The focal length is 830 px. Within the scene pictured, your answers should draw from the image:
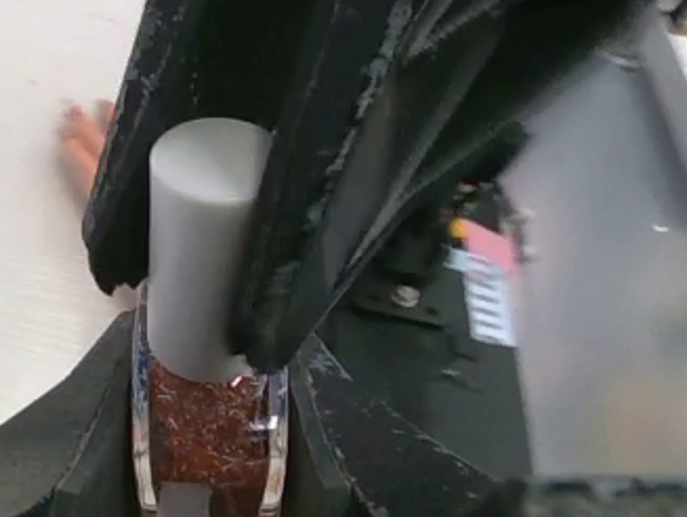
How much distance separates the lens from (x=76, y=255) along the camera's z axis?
1.570 ft

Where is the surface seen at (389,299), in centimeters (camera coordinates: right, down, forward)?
(2.8, 2.6, 54.4)

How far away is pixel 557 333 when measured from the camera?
1.950 ft

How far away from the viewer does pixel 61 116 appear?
0.534 m

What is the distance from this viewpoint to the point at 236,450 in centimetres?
10.6

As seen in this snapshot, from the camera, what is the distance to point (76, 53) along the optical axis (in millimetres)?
572

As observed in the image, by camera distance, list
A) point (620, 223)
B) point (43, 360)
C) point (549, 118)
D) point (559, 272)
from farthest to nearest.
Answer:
point (549, 118), point (620, 223), point (559, 272), point (43, 360)

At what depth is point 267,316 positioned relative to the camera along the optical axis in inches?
3.73

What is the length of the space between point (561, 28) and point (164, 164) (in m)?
0.062

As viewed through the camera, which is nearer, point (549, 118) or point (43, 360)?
point (43, 360)

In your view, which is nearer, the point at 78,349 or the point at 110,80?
the point at 78,349

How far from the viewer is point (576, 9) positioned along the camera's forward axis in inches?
4.75

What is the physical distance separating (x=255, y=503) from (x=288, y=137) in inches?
2.04

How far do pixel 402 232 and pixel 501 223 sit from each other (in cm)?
9.5

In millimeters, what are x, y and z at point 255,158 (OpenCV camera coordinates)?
(-10, -11, 92)

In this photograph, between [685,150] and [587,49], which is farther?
[685,150]

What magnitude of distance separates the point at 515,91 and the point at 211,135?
46 millimetres

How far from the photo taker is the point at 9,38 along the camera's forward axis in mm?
555

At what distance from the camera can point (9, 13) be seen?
569mm

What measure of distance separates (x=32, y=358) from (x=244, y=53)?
379mm

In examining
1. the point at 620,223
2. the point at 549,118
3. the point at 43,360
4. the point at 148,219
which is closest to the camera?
the point at 148,219

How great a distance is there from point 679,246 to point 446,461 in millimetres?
660

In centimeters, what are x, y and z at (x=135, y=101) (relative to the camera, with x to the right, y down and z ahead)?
(-2.4, -1.8, 9.3)
